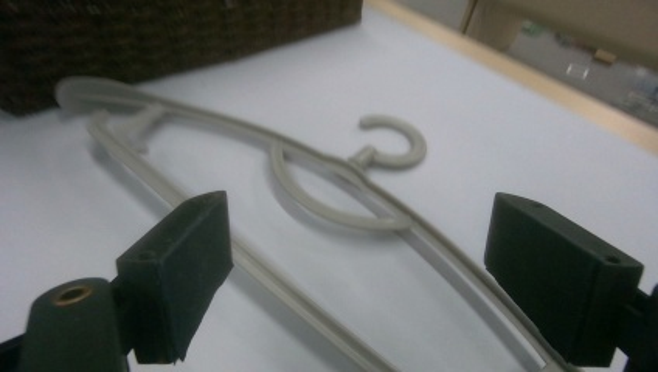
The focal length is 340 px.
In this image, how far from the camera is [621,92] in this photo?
1.734m

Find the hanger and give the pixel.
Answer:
(326, 192)

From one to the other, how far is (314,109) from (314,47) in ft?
0.389

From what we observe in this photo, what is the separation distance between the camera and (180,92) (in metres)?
0.303

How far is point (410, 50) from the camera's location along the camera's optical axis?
1.300 ft

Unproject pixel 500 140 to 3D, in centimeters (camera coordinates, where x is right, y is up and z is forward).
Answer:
(15.1, 4.0, 29.4)

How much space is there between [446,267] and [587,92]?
203.4 centimetres

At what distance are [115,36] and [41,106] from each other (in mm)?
80

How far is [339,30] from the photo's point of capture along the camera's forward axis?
16.38 inches

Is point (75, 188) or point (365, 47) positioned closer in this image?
point (75, 188)

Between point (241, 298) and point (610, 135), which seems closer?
point (241, 298)

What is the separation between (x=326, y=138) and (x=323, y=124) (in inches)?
0.73

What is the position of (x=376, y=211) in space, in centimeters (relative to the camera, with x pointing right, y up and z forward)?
(3.3, -1.7, 22.9)

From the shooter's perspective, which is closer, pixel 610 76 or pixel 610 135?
pixel 610 135

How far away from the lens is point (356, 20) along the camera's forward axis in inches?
16.75

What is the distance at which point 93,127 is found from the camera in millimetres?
241

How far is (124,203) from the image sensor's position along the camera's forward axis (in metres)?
0.217

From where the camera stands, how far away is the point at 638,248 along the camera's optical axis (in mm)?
226
